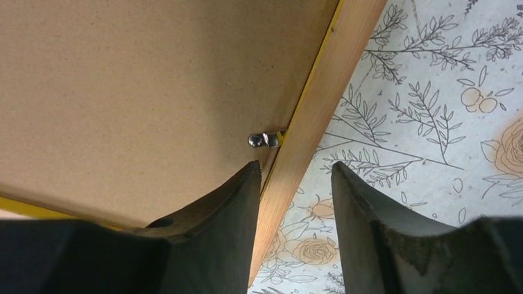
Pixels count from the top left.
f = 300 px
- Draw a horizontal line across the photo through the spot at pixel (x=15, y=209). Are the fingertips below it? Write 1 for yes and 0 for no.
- 0.
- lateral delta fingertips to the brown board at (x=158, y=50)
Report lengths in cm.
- Left by 5.9 cm.
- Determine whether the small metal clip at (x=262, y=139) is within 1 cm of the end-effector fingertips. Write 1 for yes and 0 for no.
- 0
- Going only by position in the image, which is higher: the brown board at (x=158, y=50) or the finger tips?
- The brown board at (x=158, y=50).
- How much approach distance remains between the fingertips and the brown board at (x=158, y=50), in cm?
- ~2.8 cm.
